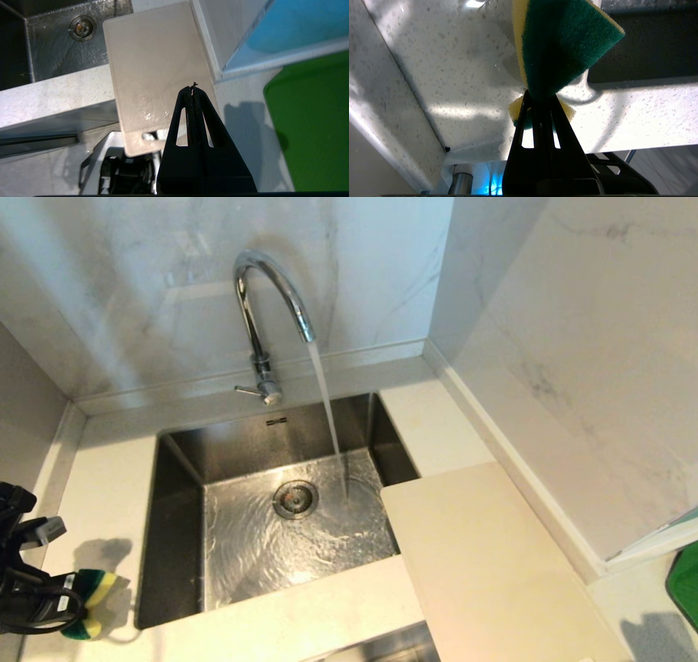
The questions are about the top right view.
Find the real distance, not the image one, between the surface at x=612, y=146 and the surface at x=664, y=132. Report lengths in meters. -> 0.061
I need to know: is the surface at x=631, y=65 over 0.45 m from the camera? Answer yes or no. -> no
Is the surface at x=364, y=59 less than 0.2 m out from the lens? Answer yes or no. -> yes
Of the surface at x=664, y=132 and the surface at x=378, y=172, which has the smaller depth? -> surface at x=378, y=172
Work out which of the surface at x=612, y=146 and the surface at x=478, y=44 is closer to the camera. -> surface at x=478, y=44
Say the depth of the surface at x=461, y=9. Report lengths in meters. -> 0.119
